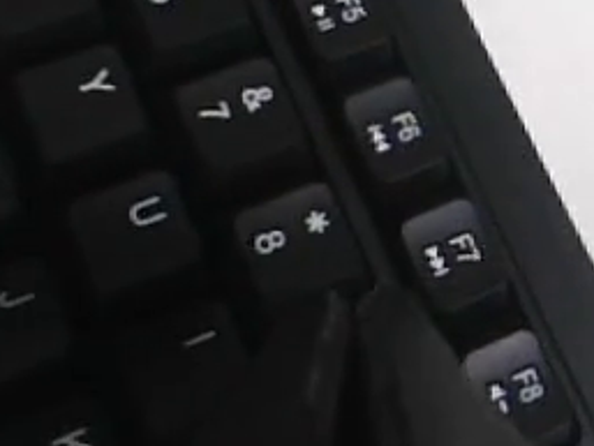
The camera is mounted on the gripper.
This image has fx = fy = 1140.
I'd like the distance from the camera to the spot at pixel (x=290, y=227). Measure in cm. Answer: 15.1 cm
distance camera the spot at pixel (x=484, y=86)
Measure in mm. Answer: 163 mm
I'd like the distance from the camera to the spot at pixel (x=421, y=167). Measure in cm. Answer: 15.6 cm
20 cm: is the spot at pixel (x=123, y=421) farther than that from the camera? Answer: no
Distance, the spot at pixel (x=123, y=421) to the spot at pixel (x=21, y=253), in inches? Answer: 1.0 in
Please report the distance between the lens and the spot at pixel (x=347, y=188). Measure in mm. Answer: 157 mm
